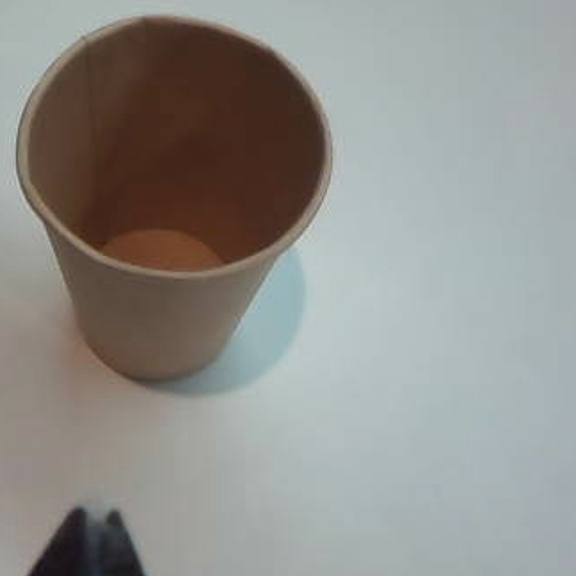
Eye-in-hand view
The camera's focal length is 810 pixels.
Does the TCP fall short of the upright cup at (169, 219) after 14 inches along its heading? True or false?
false
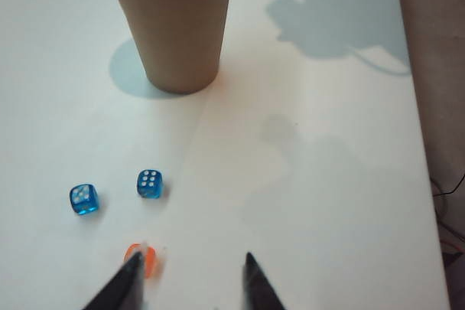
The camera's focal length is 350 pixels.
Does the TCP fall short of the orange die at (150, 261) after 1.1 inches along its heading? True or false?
true
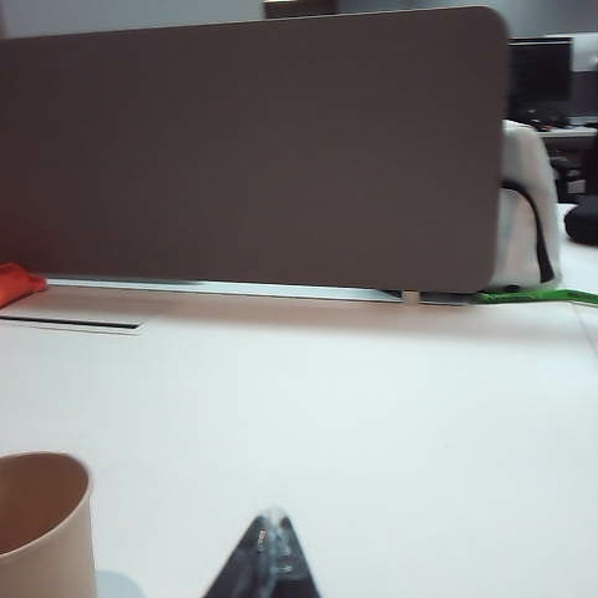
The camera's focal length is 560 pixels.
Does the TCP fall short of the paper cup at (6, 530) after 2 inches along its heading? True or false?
true
